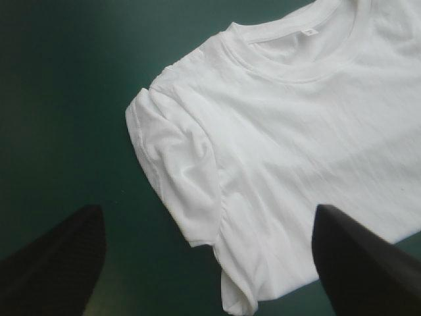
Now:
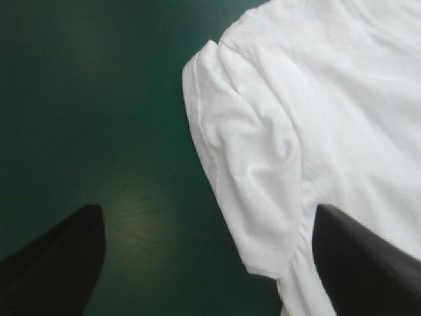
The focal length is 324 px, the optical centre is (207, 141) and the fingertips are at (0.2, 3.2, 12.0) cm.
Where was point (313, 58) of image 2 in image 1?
[213, 91]
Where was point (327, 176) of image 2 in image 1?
[234, 164]
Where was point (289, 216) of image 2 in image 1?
[213, 196]
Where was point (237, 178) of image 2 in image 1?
[173, 176]
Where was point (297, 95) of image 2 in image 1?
[206, 115]
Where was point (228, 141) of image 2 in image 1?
[164, 152]
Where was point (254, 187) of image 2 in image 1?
[186, 181]
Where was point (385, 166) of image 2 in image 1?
[271, 154]
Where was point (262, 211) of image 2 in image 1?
[194, 197]
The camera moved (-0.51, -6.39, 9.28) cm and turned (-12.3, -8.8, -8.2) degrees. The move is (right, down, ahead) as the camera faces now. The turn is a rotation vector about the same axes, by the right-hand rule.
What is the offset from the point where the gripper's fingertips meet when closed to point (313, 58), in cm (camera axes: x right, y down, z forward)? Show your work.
In image 1: (213, 91)
Lens distortion: small
Without the rotation = (213, 91) rotated by (12.3, 8.8, 8.2) degrees = (278, 20)
Disparity in y = 20 - 58 = -38 px
Pixels from centre = 20 - 141 = -121 px
Depth = (focal length * move down - pixels from centre * move ahead) / disparity = (324 * (-6.39) - (-121) * 9.28) / (-38) = (-2070.36 - (-1122.88)) / (-38) = -947.48 / (-38) = 24.9 cm
Right of the camera = (x - centre x) * depth / focal length = (313 - 207) * 24.9 / 324 = 8.1 cm
Down from the camera = (y - centre y) * depth / focal length = (58 - 141) * 24.9 / 324 = -6.4 cm
From the fingertips = (right, down, depth) - fingertips = (8.1, -6.4, 24.9) - (0.2, 3.2, 12.0) = (7.9, -9.6, 12.9) cm
Would closing now pinch that exact spot? no
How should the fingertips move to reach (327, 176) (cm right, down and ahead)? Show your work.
In image 1: (234, 164)
Lens distortion: small
Without the rotation = (234, 164) rotated by (12.3, 8.8, 8.2) degrees = (287, 101)
Disparity in y = 101 - 176 = -75 px
Pixels from centre = 101 - 141 = -40 px
Depth = (focal length * move down - pixels from centre * move ahead) / disparity = (324 * (-6.39) - (-40) * 9.28) / (-75) = (-2070.36 - (-371.2)) / (-75) = -1699.16 / (-75) = 22.7 cm
Right of the camera = (x - centre x) * depth / focal length = (327 - 207) * 22.7 / 324 = 8.4 cm
Down from the camera = (y - centre y) * depth / focal length = (176 - 141) * 22.7 / 324 = 2.5 cm
From the fingertips = (right, down, depth) - fingertips = (8.4, 2.5, 22.7) - (0.2, 3.2, 12.0) = (8.2, -0.7, 10.7) cm
Would closing now pinch that exact spot? no
